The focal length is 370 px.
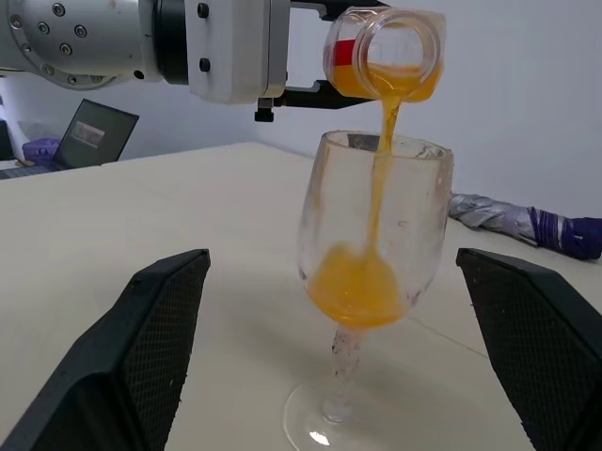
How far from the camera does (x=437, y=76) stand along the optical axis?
0.565 feet

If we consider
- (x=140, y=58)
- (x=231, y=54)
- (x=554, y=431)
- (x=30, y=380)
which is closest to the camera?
(x=554, y=431)

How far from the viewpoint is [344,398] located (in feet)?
0.819

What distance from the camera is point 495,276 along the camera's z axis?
8.5 cm

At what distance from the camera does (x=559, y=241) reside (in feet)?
1.588

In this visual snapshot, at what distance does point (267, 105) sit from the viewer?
8.22 inches

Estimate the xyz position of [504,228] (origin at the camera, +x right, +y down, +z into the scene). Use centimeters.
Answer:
(29.5, 0.2, 52.1)

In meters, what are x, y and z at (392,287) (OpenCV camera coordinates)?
(0.044, 0.028, 0.169)

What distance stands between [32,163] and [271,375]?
3.294ft

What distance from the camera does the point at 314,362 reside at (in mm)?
278

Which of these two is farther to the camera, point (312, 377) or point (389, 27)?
point (312, 377)

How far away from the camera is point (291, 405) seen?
241 millimetres

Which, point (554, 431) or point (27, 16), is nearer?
point (554, 431)

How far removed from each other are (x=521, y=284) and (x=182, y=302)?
72 mm

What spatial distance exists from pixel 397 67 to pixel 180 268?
0.448 feet

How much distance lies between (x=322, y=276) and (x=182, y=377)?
0.106m

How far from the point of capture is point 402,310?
0.586 feet
